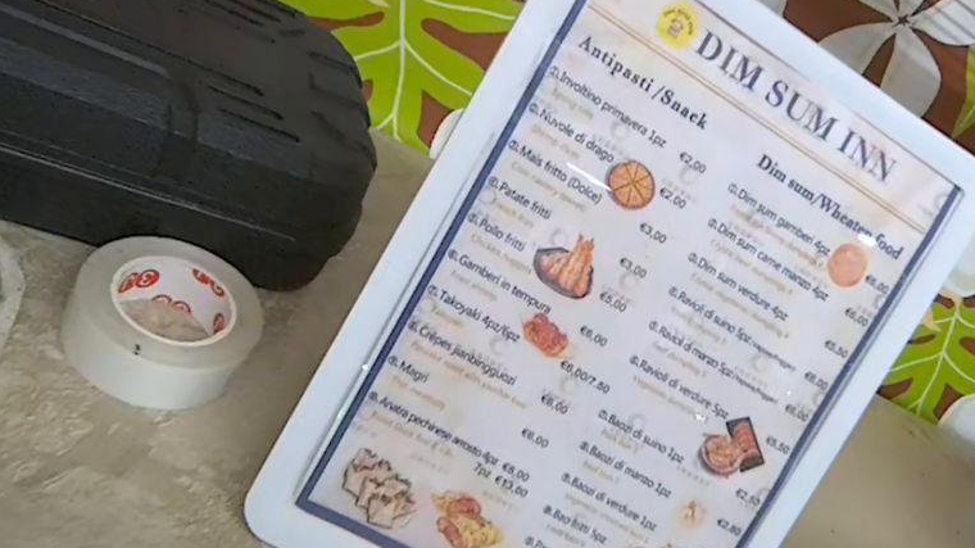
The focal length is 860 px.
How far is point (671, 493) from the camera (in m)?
0.295
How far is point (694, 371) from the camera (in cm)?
28.9
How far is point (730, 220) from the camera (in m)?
0.282
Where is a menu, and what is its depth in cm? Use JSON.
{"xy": [661, 277], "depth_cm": 28.2}
